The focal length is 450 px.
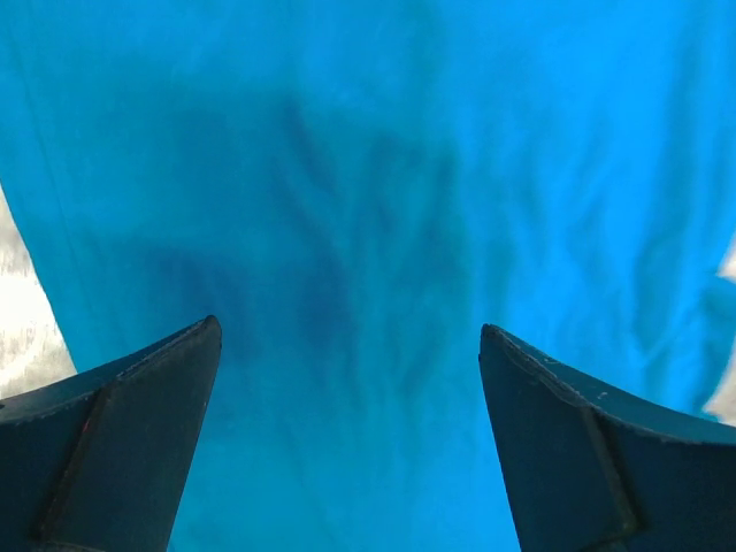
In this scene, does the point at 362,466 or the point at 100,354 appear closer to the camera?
the point at 100,354

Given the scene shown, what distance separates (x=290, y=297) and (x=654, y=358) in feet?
0.856

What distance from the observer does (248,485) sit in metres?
0.207

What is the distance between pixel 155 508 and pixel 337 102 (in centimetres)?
14.5

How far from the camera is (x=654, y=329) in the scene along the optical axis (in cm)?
29.4

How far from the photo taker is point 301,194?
0.584 feet

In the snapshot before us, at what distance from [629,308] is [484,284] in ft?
0.383

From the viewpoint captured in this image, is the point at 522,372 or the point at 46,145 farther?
the point at 46,145

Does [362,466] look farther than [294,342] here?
Yes

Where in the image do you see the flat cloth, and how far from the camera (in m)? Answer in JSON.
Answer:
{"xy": [369, 229], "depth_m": 0.194}

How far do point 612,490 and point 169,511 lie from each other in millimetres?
102

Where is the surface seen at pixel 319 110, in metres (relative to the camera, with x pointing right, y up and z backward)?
(-0.018, 0.064, -0.171)

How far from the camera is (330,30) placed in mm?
164

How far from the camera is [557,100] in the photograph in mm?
213

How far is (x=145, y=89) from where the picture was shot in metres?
0.147

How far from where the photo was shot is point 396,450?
23.6 cm

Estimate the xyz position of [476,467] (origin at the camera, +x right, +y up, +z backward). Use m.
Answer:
(0.065, -0.111, -0.265)

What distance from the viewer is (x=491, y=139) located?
205 millimetres
